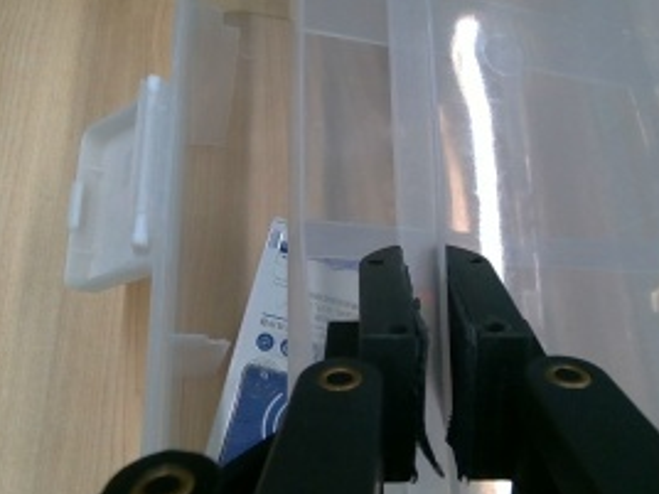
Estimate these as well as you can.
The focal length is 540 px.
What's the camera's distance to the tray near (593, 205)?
about 18.1 cm
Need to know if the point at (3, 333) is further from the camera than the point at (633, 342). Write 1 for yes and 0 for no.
1
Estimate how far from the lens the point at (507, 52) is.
about 19.3 cm
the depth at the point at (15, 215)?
about 26.1 cm
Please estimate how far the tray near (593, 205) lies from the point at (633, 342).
about 4.9 cm
